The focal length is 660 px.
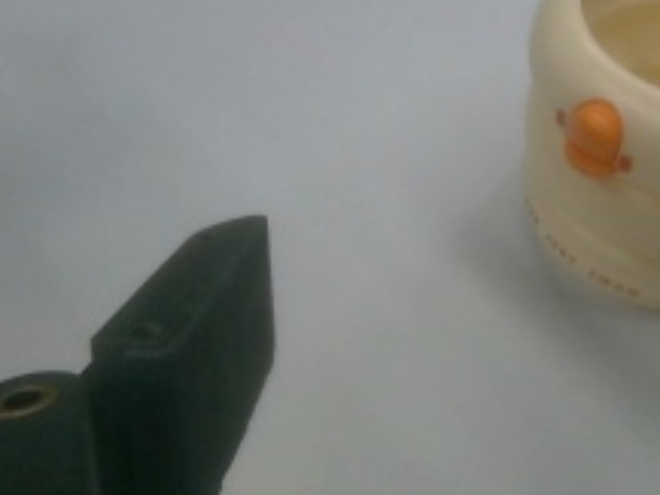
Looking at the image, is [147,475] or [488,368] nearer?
[147,475]

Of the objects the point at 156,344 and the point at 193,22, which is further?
the point at 193,22

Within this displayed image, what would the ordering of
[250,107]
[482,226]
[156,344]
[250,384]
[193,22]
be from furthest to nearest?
[193,22] > [250,107] > [482,226] > [250,384] > [156,344]

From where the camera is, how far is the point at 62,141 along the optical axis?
32.9 cm

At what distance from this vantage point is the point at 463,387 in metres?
0.23

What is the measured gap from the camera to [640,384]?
0.708ft

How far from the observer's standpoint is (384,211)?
0.27 metres

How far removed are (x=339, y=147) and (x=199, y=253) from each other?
21.2 centimetres

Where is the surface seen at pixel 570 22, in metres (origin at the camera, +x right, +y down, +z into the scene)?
(0.067, -0.063, 0.175)

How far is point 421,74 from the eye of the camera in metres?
0.31

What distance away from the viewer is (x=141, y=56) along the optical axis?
1.149 ft

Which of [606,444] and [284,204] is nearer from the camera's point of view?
[606,444]

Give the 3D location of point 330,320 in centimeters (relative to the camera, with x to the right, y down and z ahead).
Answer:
(0.1, 2.7, 25.2)

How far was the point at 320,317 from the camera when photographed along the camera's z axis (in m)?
0.25

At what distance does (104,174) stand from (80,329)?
0.251 ft

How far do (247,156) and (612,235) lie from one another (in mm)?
166

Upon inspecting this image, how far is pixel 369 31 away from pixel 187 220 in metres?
0.13

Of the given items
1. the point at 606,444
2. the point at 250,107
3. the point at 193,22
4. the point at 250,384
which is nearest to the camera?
the point at 250,384

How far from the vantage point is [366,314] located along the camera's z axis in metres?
0.25

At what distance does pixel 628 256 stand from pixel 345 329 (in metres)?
0.10

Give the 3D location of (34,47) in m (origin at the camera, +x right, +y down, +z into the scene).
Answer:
(-0.155, -0.107, 0.370)

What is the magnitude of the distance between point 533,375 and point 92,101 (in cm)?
24.7

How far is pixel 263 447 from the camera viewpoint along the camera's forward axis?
9.16 inches
